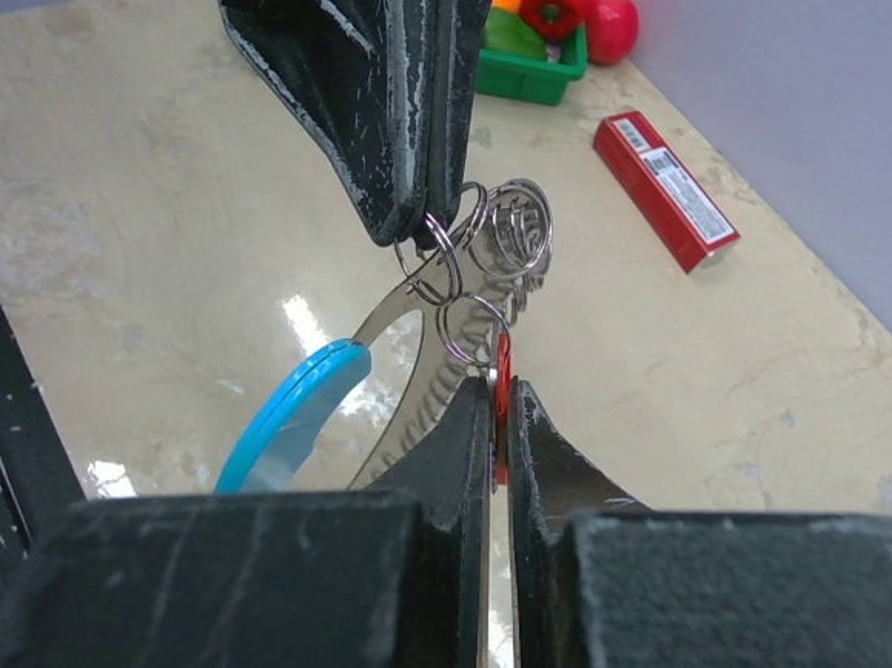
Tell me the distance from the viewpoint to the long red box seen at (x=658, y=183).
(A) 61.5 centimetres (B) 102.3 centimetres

(A)

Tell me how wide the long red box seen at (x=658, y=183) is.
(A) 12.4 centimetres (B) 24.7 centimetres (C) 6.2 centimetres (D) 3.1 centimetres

(C)

